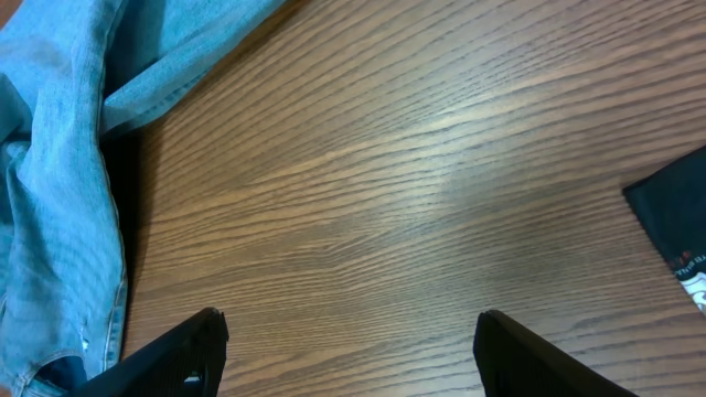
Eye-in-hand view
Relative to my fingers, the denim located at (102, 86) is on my left.
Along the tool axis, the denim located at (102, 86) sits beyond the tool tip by 9 inches.
